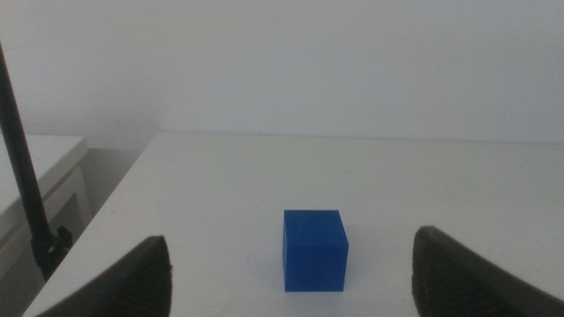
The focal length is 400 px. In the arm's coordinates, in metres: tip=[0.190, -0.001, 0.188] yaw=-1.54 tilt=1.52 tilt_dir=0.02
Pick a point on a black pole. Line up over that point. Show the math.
Black pole: at (21, 167)
Where the gripper would land: below the image
Gap right in the image ≈ -0.283 m
Gap up in the image ≈ 0.304 m
Image right, in the arm's axes = (cos(yaw), sin(yaw)) = (cos(-1.54), sin(-1.54)) = (0.031, -1.000)
Image up, in the arm's axes = (-sin(yaw), cos(yaw)) = (1.000, 0.031)
Move = gap right × image right + gap up × image up = -0.283 × (0.031, -1.000) + 0.304 × (1.000, 0.031) = (0.295, 0.292) m
New position = tip + move = (0.190, -0.001) + (0.295, 0.292) = (0.485, 0.291) m
Distance to move = √(0.295² + 0.292²) = 0.415 m
Already lined up (within 0.02 m)? 0.415 ≥ 0.02, so no
